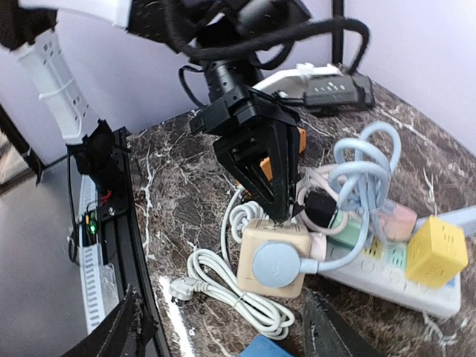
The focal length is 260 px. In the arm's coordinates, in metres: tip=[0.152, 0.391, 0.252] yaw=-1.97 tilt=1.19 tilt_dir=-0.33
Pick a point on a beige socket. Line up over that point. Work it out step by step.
Beige socket: pixel (260, 230)
Going straight down, the gripper lands at: (259, 345)
Error right in the picture ~ 0.012 m
Error up in the picture ~ 0.080 m
Picture right, in the arm's axes = (cos(yaw), sin(yaw)) = (cos(-1.97), sin(-1.97)) = (-0.389, -0.921)
Picture up, in the arm's axes = (-sin(yaw), cos(yaw)) = (0.921, -0.389)
Move = error right * picture right + error up * picture up = 0.012 * (-0.389, -0.921) + 0.080 * (0.921, -0.389) = (0.069, -0.042) m
New position = tip + move = (0.152, 0.391) + (0.069, -0.042) = (0.221, 0.349) m
Distance to move = sqrt(0.069**2 + (-0.042)**2) = 0.081 m
Already lined up (within 0.02 m)? 0.081 >= 0.02, so no
